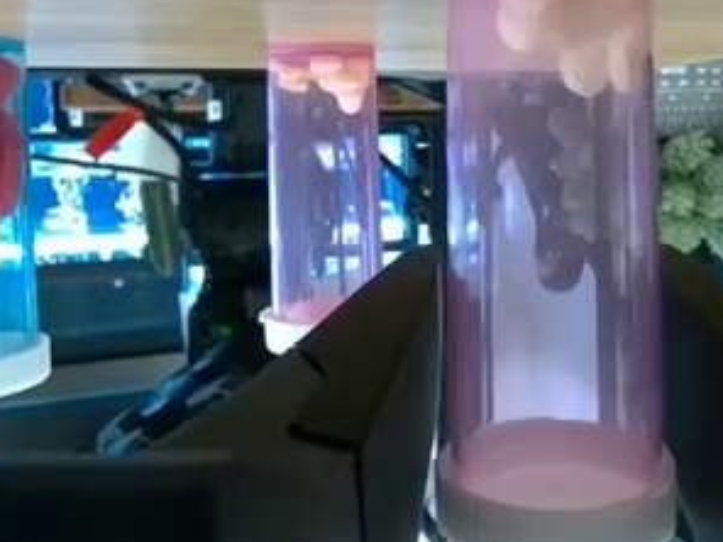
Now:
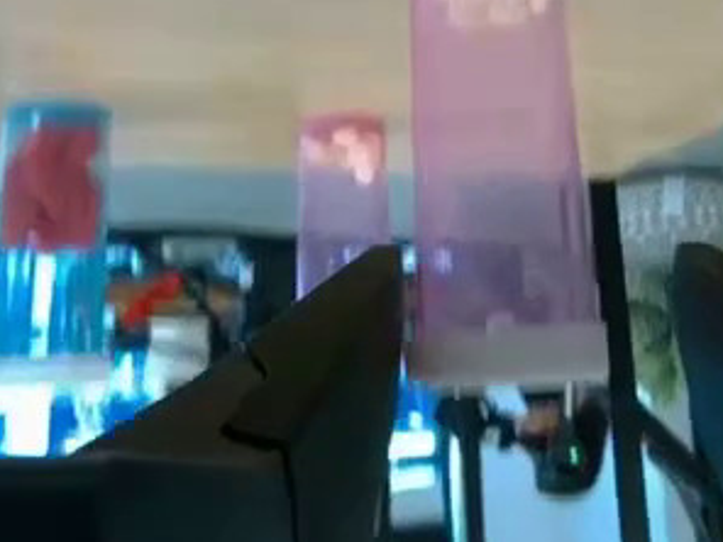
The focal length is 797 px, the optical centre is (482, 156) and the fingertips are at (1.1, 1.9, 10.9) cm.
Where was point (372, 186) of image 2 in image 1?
[359, 114]
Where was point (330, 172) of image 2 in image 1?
[306, 98]
